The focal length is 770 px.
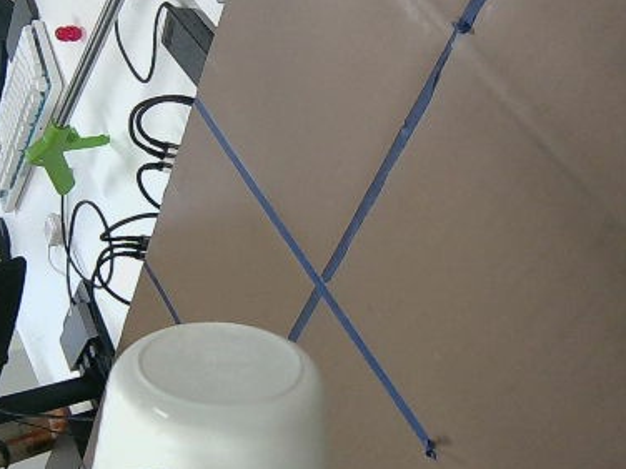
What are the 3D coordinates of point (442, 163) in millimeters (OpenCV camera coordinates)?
(85, -46, 504)

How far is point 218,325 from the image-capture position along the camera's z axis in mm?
232

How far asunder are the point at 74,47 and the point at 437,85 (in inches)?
31.43

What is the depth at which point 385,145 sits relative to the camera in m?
0.545

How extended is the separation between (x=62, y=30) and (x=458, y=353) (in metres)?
0.854

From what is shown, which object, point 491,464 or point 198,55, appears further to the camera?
point 198,55

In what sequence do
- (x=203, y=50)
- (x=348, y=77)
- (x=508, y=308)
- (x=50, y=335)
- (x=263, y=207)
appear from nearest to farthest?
(x=508, y=308) < (x=348, y=77) < (x=263, y=207) < (x=203, y=50) < (x=50, y=335)

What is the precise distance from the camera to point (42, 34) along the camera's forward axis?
1.221m

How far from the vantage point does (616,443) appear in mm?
435

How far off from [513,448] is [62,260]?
1039mm

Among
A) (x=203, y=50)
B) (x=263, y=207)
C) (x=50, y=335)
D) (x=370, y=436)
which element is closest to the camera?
(x=370, y=436)

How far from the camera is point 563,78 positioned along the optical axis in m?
0.420

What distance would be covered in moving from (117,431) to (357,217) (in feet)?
1.270

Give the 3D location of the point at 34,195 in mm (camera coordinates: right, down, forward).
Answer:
(-506, -72, 1425)

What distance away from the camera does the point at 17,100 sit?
1.327 m

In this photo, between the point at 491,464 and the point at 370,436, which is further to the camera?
the point at 370,436

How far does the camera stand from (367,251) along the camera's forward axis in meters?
0.581

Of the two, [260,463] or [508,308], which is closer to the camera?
[260,463]

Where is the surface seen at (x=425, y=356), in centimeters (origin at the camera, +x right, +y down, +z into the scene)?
(8.0, 8.7, 55.0)

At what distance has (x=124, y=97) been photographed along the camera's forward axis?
1.056 meters

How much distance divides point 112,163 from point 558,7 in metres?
0.827

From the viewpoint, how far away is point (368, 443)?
62.1cm

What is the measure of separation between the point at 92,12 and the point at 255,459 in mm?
997
